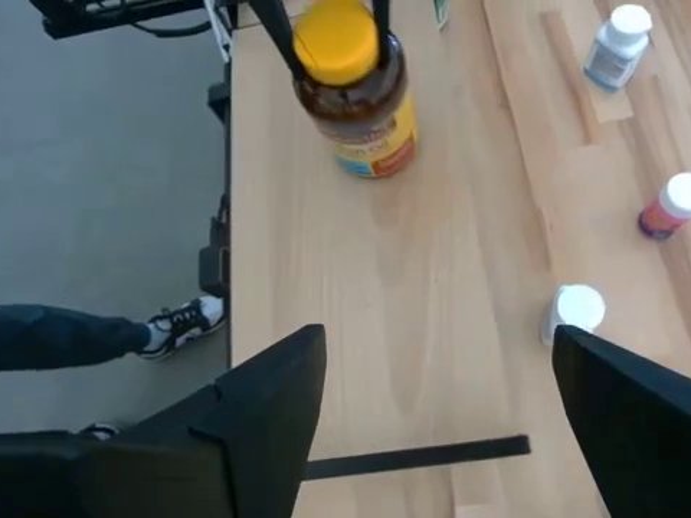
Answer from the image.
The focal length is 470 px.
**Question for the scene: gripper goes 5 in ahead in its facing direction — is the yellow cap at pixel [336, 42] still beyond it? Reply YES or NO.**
YES

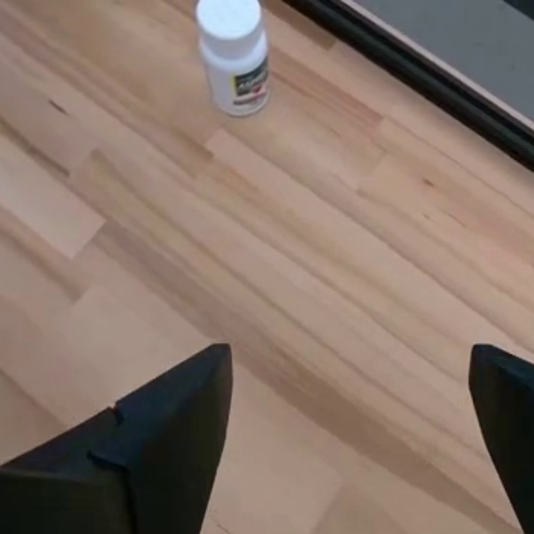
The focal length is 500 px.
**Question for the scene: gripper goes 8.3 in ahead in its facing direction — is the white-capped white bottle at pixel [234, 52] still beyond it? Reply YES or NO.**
YES

